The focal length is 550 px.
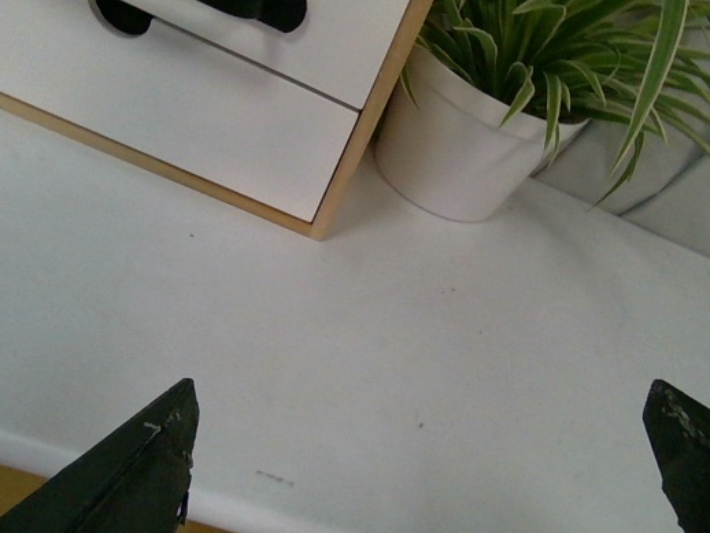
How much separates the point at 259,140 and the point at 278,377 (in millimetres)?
163

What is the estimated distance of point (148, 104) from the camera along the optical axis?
374 mm

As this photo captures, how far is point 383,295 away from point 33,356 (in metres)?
0.232

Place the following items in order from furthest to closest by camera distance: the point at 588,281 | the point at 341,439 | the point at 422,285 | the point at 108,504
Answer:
the point at 588,281, the point at 422,285, the point at 341,439, the point at 108,504

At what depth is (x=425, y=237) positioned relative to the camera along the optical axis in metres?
0.493

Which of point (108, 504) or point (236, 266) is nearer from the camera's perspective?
point (108, 504)

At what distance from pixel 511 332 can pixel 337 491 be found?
0.215 meters

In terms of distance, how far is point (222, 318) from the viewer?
1.144 ft

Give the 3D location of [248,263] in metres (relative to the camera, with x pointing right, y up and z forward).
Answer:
(-0.075, 0.002, 0.388)

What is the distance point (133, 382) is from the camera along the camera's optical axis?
0.297 metres

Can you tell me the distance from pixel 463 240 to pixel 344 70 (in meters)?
0.230

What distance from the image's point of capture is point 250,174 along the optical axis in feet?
1.312

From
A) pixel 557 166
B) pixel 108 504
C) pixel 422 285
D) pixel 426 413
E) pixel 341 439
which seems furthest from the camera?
pixel 557 166

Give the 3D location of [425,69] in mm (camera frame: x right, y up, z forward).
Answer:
(57, 158, 435)

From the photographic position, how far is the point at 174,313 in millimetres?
338

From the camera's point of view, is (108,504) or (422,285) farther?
(422,285)

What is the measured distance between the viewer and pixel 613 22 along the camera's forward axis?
0.416 meters

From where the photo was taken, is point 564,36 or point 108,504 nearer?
point 108,504

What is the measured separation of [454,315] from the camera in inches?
17.06

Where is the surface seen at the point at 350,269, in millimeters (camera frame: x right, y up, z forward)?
(-4, -2, 425)

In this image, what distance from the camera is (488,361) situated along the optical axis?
413mm

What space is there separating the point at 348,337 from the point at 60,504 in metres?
0.309

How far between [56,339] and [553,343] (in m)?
0.367
